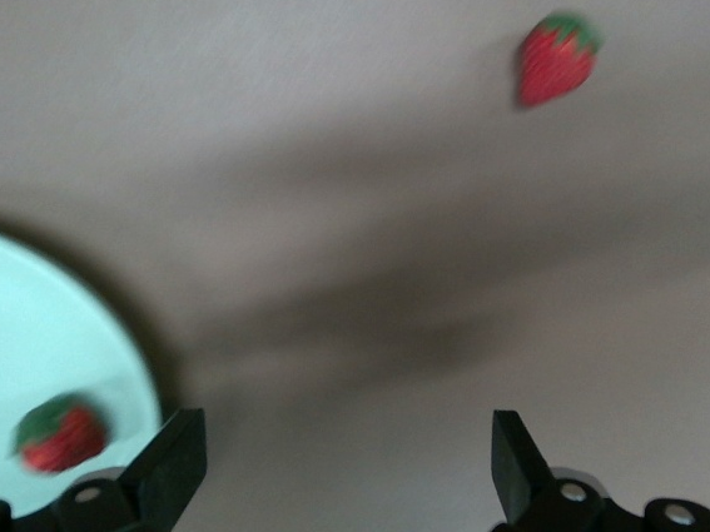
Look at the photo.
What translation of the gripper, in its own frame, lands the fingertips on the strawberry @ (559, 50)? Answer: right by 0.086 metres, up by 0.138 metres, forward by 0.054 metres
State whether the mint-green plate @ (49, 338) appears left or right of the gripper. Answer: left
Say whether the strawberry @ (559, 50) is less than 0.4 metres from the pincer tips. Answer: yes
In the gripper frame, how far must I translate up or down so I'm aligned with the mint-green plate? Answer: up by 0.008 metres
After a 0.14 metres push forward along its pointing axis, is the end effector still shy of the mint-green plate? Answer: no
